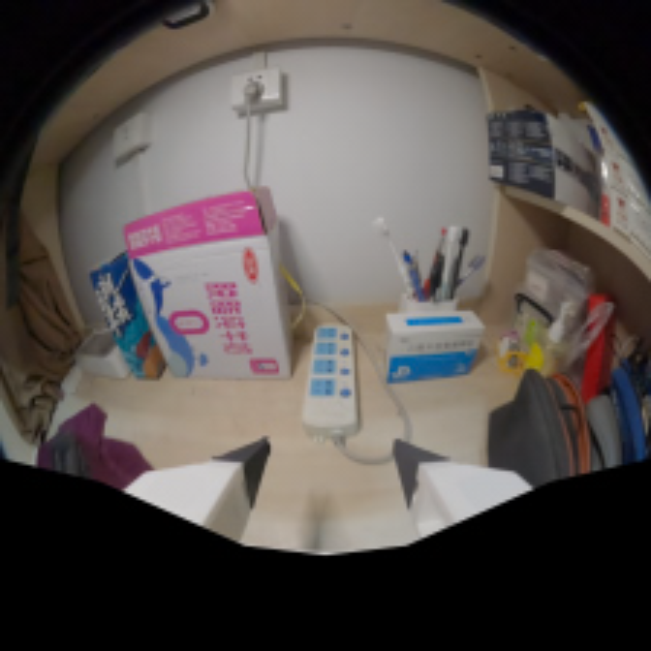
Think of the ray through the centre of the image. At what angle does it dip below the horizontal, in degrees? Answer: 33°.
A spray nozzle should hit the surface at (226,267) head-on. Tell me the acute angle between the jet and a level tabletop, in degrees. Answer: 2°.
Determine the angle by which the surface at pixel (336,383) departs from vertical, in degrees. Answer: 87°.
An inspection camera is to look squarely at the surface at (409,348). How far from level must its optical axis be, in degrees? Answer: 0°.
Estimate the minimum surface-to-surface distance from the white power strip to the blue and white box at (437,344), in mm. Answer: 46 millimetres.
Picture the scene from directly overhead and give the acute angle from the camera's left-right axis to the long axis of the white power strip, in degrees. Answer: 88°.
